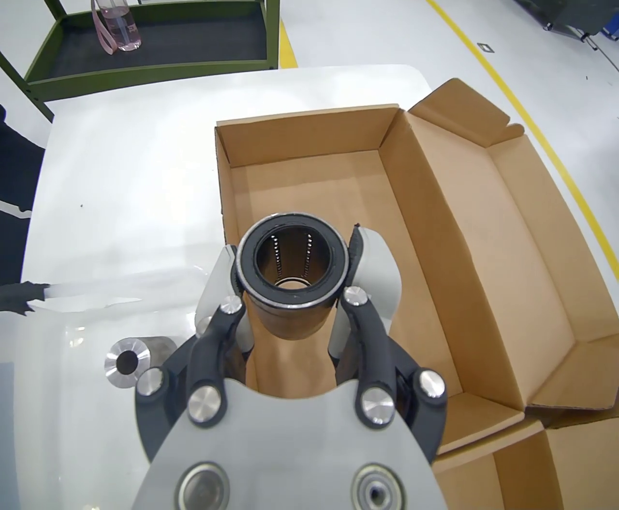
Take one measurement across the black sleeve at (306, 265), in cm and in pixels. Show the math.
Real size ≈ 5.0 cm
Edges: (249, 296), (346, 245)
Size in pixels = √((346 - 249)² + (296 - 245)²) = 110 px
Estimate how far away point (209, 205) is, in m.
0.28
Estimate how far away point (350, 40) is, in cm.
137.2
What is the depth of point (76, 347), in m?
0.22
